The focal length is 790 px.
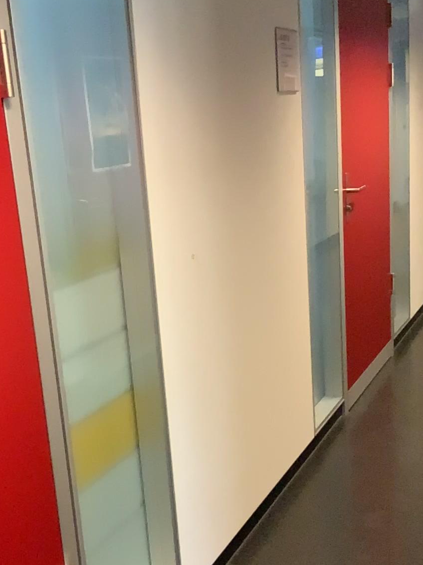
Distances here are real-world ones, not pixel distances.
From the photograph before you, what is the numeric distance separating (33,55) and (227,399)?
125cm

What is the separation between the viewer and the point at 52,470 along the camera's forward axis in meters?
1.68

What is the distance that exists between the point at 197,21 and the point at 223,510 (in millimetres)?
1510

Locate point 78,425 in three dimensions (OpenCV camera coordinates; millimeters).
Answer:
(-336, 359, 1971)

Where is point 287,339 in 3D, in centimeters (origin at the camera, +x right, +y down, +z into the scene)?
(29, 22, 305)

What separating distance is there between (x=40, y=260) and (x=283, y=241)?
1.49m

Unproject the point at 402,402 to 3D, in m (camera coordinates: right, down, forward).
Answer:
(0.94, 0.59, 3.93)

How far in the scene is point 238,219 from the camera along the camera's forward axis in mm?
2591

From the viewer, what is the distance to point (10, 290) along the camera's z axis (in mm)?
1572

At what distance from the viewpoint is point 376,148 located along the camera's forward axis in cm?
405

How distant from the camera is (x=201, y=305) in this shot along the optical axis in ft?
7.83

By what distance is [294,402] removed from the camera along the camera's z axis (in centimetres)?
314

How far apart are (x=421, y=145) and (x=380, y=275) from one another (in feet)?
3.82

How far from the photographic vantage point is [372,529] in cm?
275

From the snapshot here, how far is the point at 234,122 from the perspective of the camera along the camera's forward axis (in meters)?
2.54

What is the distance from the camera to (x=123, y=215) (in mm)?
2080

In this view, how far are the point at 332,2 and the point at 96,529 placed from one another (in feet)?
7.95
